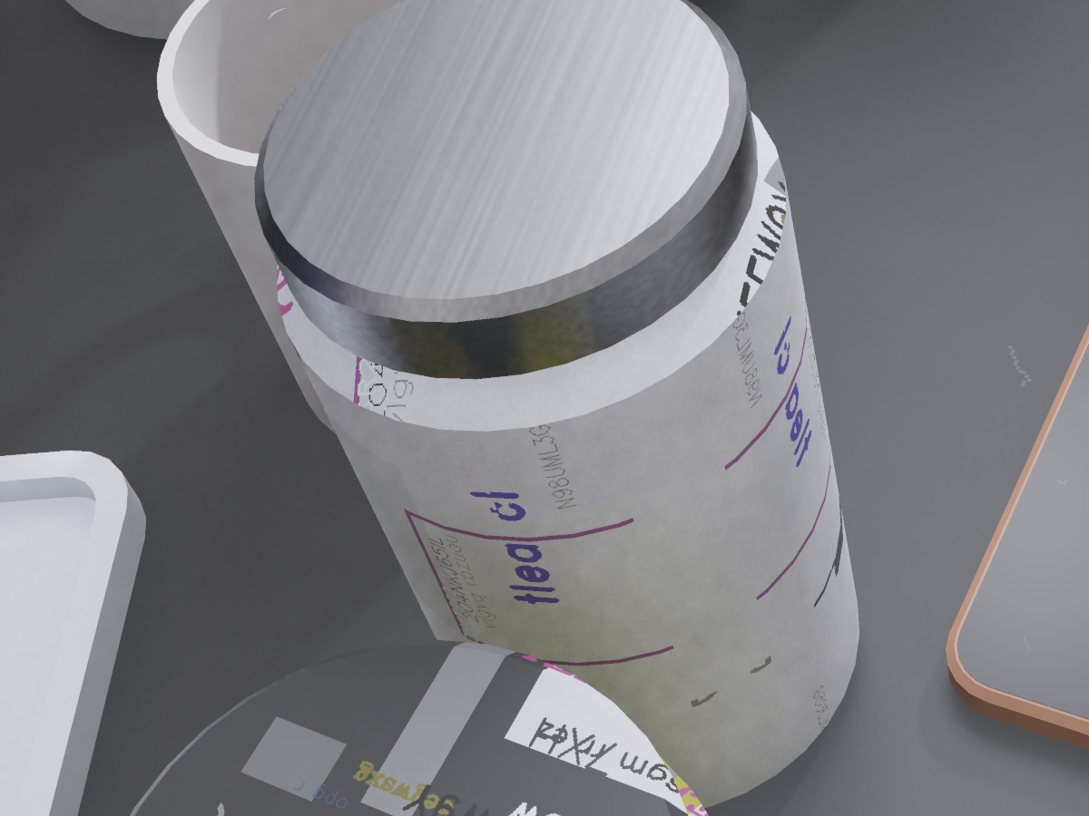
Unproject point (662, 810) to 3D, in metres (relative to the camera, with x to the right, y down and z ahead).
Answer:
(0.014, 0.048, 0.228)

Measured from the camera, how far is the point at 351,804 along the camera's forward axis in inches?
9.34

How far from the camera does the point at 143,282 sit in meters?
0.45

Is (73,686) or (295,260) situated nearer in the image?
(295,260)

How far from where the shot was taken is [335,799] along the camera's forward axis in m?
0.24

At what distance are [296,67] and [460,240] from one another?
165 millimetres

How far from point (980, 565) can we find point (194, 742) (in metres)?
0.15

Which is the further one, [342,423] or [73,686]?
[73,686]

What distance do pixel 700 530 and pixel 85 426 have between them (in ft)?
0.64

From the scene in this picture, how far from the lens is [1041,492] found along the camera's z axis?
34.7cm

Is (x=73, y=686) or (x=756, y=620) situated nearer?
(x=756, y=620)

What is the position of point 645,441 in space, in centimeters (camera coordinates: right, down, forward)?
(1.3, 0.4, 25.1)

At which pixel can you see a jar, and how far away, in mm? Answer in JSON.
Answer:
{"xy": [575, 357], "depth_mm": 240}

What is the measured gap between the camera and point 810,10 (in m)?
0.46

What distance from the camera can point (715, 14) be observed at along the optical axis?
463mm

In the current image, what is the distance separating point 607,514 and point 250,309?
7.60 inches

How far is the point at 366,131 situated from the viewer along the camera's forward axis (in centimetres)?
25.6

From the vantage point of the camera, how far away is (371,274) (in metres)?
0.24
